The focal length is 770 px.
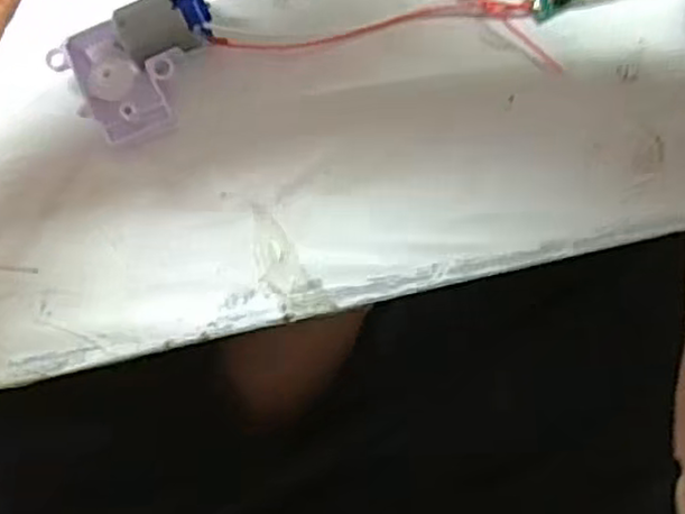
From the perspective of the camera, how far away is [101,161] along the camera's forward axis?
0.792 ft

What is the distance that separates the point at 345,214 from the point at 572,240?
0.07 meters

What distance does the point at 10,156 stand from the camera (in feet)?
0.79

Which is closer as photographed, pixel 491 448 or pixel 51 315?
pixel 51 315

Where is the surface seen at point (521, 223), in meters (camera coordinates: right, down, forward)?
(0.056, -0.010, 0.239)

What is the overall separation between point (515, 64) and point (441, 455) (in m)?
0.22

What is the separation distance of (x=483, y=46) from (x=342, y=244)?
0.251ft

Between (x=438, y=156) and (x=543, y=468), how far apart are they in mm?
211

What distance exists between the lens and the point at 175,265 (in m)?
0.24

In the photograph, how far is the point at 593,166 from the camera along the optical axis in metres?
0.24

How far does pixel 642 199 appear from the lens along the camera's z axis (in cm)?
23.8

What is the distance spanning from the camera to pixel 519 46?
0.783ft

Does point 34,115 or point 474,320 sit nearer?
point 34,115

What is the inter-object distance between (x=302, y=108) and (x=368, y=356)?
8.20 inches

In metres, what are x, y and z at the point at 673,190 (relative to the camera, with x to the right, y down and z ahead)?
(0.103, -0.021, 0.238)

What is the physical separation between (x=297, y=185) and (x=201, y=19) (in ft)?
0.19

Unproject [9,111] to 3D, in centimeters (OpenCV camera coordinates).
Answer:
(-10.6, -4.6, 24.1)

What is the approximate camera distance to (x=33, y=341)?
0.24m

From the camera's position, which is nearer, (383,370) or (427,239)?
(427,239)

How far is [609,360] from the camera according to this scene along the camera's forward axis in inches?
15.69

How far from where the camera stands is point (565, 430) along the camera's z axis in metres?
0.39
